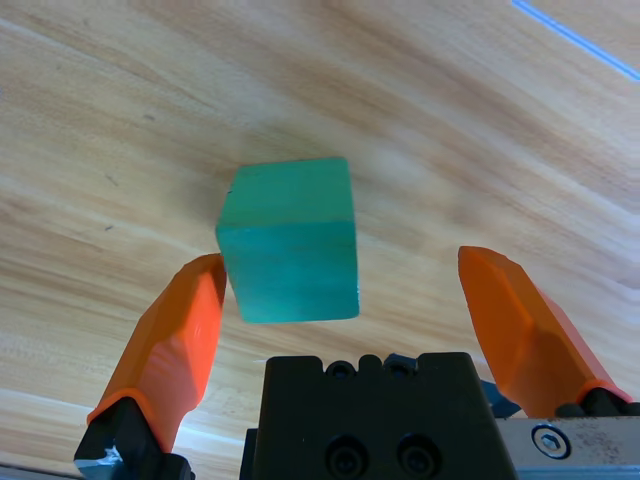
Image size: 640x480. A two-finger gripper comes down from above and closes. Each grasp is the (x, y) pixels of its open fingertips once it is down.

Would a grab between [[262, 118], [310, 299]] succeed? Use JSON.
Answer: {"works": true}

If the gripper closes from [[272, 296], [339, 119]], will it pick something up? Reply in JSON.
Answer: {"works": true}

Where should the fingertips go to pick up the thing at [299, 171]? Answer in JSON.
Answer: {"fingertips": [[206, 131], [368, 288]]}

